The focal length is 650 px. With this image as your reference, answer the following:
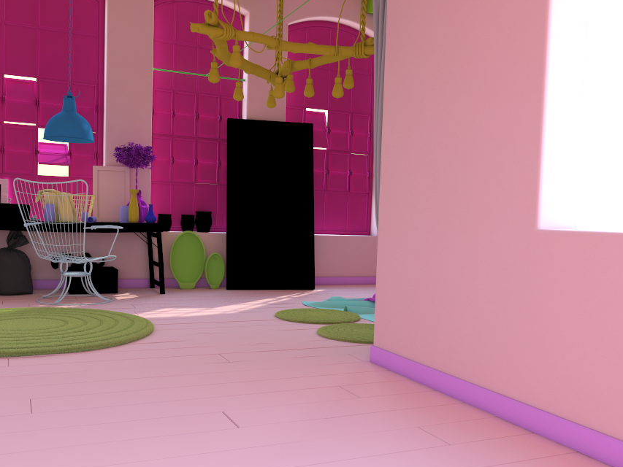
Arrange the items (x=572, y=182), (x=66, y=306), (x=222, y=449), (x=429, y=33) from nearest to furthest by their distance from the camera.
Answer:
(x=222, y=449)
(x=572, y=182)
(x=429, y=33)
(x=66, y=306)

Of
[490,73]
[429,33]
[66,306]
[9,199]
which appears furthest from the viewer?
[9,199]

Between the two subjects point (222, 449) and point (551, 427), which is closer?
point (222, 449)

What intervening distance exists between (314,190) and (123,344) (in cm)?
505

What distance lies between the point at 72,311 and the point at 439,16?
392 centimetres

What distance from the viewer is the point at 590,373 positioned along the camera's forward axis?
2667 mm

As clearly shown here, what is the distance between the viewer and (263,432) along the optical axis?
281 centimetres

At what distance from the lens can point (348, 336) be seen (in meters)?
5.03

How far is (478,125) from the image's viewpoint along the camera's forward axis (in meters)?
3.36

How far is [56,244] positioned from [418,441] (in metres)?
6.02

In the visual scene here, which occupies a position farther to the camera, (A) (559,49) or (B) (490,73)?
(B) (490,73)

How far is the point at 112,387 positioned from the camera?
136 inches

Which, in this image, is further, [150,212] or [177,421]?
[150,212]

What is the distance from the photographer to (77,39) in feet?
25.8

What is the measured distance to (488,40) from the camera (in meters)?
3.30

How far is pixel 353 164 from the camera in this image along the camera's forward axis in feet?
31.2

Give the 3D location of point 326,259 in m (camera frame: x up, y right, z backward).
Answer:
(-0.37, 0.22, -9.12)

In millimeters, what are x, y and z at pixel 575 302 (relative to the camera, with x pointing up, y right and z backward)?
(-294, 1122, -2752)

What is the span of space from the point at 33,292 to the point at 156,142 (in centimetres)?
240

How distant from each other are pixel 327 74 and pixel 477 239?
6.38 meters

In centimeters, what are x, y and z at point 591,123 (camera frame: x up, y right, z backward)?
(53, 136, -318)

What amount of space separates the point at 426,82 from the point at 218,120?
17.1 feet

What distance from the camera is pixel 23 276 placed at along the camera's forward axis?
6.99 m
